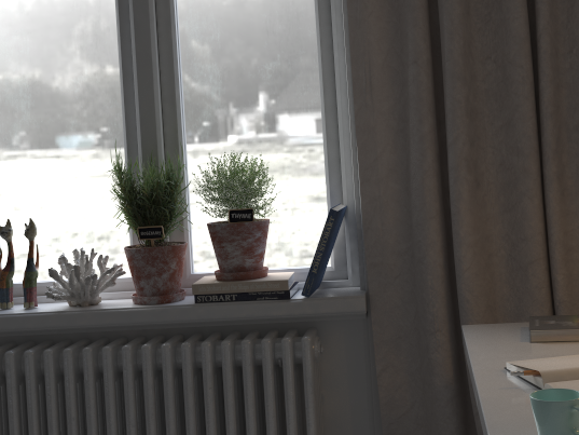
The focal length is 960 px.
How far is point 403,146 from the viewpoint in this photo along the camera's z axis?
7.26ft

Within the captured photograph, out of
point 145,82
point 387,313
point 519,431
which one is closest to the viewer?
point 519,431

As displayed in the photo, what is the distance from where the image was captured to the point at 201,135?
2496 mm

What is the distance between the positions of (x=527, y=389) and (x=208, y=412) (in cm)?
100

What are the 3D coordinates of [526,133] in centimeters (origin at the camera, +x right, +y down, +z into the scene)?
(53, -19, 212)

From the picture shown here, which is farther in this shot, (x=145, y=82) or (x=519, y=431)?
(x=145, y=82)

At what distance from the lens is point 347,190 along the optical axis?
2.40 m

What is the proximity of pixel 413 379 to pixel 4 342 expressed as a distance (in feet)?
3.38

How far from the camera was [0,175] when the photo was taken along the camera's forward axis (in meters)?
2.58

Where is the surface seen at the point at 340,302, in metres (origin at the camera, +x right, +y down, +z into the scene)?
(0.12, 0.20, 2.26)

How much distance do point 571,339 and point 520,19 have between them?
29.4 inches

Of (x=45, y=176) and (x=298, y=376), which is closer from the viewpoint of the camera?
(x=298, y=376)

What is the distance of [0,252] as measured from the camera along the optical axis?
249cm

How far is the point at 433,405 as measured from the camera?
86.7 inches

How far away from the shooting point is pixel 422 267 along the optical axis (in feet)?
7.16

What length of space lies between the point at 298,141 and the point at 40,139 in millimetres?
685

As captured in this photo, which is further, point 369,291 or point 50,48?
point 50,48

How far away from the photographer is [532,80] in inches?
83.6

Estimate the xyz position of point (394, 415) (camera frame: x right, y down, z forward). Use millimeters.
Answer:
(247, 463, 2278)

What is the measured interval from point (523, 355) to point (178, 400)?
950 mm

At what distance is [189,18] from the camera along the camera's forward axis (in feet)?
8.14

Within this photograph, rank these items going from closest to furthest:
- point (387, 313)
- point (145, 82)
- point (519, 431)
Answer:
point (519, 431) < point (387, 313) < point (145, 82)

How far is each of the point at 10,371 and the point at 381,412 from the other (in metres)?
0.88
